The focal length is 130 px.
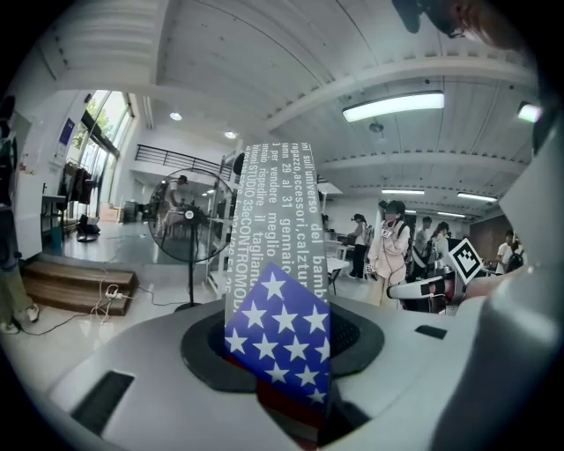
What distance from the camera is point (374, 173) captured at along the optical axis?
3.15 meters

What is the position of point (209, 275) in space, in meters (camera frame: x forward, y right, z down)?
(1.885, -1.121, 0.758)

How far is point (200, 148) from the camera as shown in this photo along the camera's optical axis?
614.3 cm

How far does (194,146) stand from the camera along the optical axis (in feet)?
19.36

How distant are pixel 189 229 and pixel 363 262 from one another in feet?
11.93

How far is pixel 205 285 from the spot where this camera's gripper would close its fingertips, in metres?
2.21

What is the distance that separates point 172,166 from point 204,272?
269.32 inches

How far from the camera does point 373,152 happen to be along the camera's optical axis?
233.3cm

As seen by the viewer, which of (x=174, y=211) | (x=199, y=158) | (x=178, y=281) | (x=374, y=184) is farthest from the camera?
(x=199, y=158)

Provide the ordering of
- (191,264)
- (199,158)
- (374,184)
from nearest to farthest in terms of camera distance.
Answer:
(191,264) < (374,184) < (199,158)

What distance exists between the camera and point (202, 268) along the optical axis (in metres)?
1.88

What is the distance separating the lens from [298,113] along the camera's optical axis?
1.62m

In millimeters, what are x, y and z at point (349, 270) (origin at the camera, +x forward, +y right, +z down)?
(3301, 1868, 1192)

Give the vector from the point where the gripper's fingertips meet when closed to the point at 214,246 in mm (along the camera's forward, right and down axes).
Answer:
(1075, -636, 128)

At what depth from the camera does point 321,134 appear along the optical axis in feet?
7.33

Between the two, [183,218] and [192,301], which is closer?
[183,218]

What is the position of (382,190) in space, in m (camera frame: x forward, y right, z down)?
(3.313, 3.024, -1.083)

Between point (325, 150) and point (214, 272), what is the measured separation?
11.057ft

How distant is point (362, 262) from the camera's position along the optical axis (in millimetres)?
3032

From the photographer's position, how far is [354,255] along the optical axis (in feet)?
10.25

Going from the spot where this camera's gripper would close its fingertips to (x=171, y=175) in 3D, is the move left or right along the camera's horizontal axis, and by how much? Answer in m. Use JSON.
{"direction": "left", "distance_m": 0.850}

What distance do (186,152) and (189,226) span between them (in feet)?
24.72

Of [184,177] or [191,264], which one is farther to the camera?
[191,264]

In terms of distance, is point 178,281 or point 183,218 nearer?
point 183,218

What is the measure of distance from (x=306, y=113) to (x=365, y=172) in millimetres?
2457

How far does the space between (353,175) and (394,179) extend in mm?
1216

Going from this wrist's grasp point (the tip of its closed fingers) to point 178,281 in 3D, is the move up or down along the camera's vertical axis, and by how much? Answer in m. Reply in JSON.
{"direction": "down", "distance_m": 0.753}
